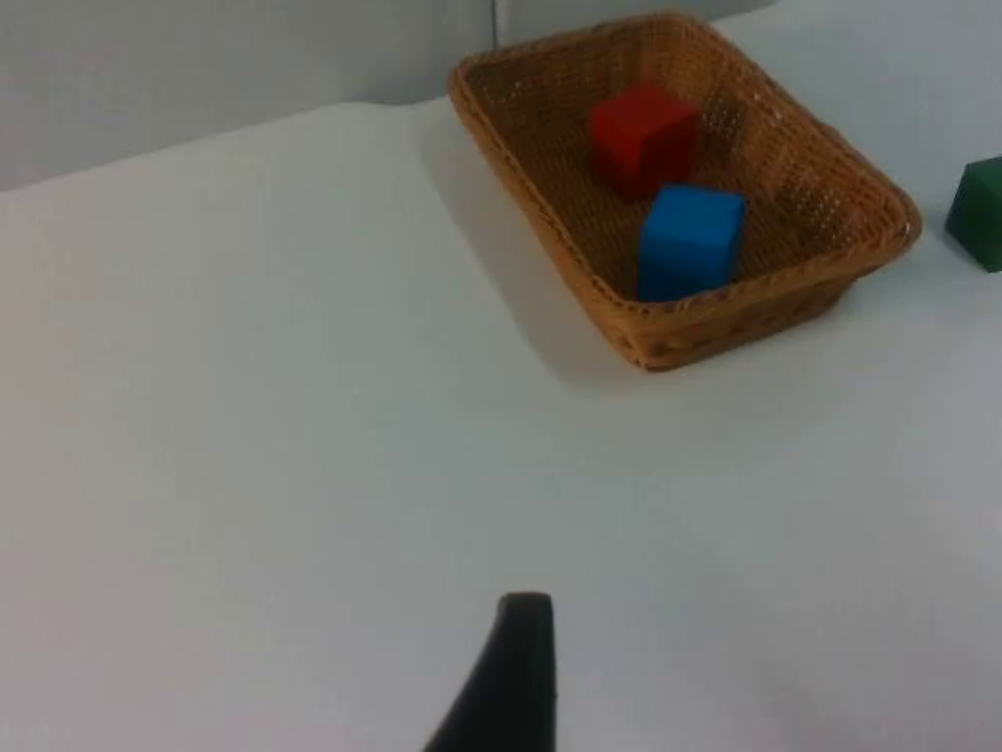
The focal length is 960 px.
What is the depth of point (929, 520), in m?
0.476
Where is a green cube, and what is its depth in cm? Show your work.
Location: (977, 213)
Edges: (973, 163), (973, 259)
Size in pixels = 259 − 163 = 96 px
Actual size ≈ 5.8 cm
Depth = focal length × actual size ÷ size in pixels = 960 × 5.8 ÷ 96 = 58.0 cm
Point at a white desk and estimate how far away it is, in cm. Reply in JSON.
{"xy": [281, 406], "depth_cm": 54.4}
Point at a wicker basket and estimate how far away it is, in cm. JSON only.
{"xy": [814, 274], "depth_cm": 50.4}
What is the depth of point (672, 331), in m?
0.512
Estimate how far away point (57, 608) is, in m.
0.461
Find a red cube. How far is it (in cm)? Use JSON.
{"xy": [644, 137], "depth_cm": 60.2}
